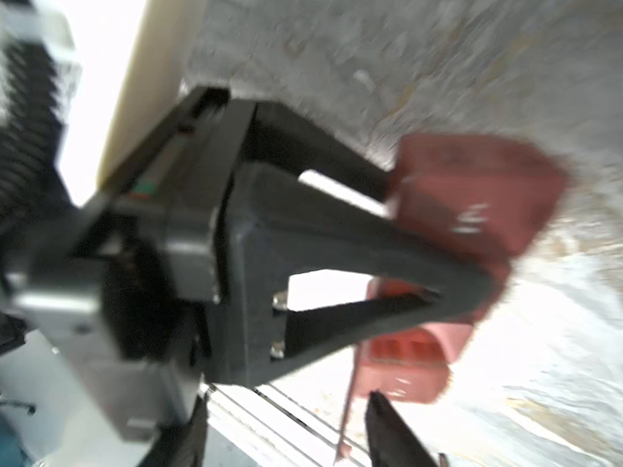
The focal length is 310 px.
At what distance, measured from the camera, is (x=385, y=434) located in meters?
0.08

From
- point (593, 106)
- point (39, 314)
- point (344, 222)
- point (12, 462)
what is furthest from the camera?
point (12, 462)

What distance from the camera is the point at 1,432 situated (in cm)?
56.5

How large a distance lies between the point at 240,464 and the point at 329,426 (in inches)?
4.89

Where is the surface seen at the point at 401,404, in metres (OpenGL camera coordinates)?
(0.064, -0.117, -0.227)

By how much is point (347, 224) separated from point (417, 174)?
0.02 m

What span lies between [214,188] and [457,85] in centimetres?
15.8

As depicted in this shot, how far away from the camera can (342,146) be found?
107mm

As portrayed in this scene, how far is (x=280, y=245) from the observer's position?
0.205 ft

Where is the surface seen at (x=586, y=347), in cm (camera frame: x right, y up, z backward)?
(14.7, -5.8, -17.6)

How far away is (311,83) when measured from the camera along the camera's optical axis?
197 mm

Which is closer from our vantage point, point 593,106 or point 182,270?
point 182,270

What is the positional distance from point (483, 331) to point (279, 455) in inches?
8.48

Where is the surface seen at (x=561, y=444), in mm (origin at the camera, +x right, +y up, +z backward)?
(147, -117, -192)

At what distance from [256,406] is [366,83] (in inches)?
10.69

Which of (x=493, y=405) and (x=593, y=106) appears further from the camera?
(x=493, y=405)

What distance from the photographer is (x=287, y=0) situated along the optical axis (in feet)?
0.62

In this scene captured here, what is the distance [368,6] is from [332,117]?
5.7cm

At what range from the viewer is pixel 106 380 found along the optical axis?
59 mm

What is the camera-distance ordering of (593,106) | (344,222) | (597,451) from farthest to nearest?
(597,451) → (593,106) → (344,222)

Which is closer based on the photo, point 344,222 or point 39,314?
point 39,314

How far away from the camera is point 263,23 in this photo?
0.20 m

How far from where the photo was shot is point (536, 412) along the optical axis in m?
0.19
